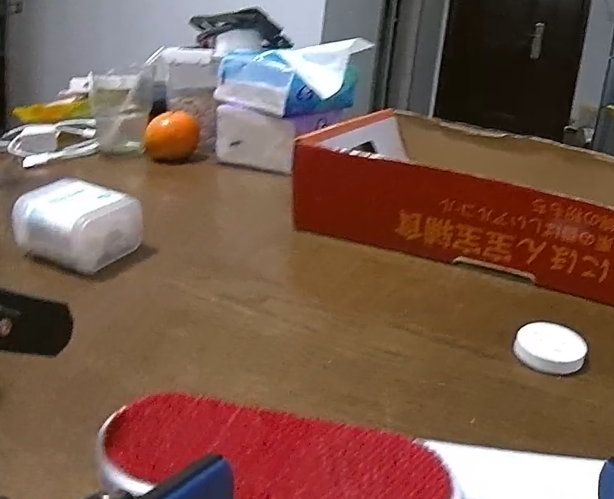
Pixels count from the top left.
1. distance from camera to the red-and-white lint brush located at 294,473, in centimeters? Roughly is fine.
Approx. 17 centimeters
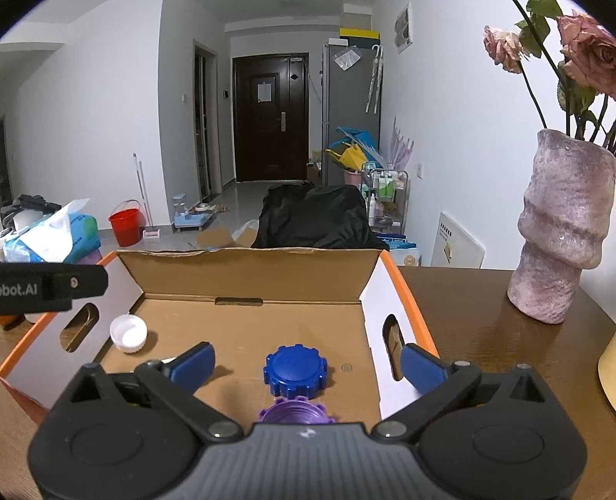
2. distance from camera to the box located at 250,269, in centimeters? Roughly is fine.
Approx. 31 centimeters
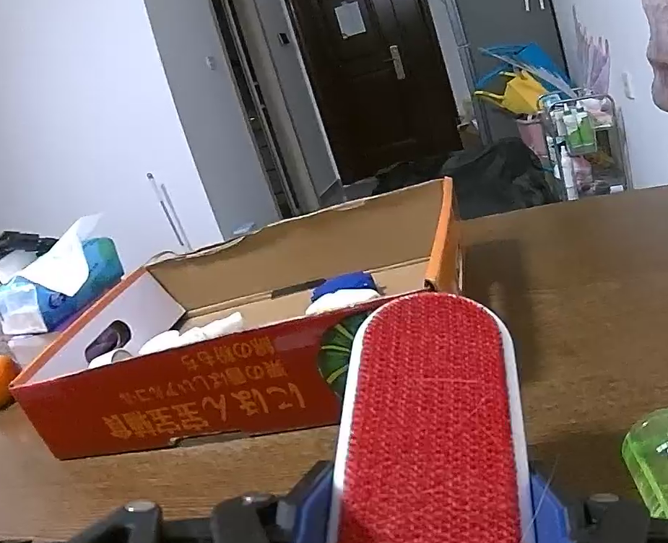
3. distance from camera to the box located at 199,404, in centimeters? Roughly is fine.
Approx. 31 centimeters
